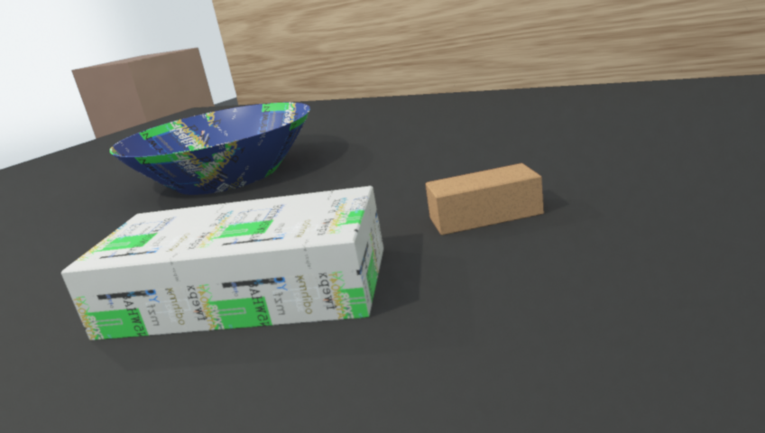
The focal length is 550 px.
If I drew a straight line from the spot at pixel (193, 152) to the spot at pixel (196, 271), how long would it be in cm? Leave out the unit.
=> 19.5
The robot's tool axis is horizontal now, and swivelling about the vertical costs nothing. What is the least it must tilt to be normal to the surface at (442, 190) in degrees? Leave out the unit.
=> 89
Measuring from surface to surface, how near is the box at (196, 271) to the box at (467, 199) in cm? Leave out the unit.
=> 3.5
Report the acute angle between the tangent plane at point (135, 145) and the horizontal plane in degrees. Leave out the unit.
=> 55
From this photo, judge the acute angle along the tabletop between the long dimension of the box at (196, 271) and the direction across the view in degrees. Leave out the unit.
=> 6
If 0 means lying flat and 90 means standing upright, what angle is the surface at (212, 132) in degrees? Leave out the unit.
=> 50
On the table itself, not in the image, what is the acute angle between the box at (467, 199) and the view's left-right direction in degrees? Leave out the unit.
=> 8
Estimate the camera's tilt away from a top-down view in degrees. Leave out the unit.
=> 68
